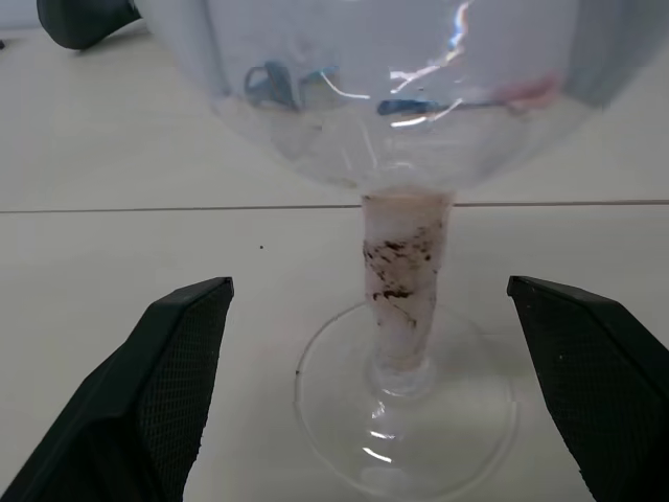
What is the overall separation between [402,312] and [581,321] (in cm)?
4.5

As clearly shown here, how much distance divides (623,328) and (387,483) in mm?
83

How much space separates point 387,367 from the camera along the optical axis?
14.1cm

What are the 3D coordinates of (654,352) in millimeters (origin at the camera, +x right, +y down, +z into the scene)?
(51, 16, 64)

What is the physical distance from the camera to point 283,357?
6.08 inches

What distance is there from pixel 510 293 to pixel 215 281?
0.072 metres

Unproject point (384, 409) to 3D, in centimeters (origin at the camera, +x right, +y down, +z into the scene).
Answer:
(1.8, 5.3, 13.7)

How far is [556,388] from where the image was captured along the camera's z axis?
0.269ft

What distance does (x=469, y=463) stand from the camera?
0.123 metres

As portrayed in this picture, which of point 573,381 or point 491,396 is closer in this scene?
point 573,381

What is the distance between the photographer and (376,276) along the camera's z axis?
0.102 metres

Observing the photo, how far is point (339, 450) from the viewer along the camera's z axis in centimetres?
12.9

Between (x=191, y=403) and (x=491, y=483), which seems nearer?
(x=191, y=403)

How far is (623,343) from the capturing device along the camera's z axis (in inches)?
2.57

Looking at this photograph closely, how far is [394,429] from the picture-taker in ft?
0.433

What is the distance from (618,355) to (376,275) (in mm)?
52

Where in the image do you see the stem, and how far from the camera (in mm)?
(406,281), 101 mm

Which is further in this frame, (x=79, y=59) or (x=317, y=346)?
(x=79, y=59)
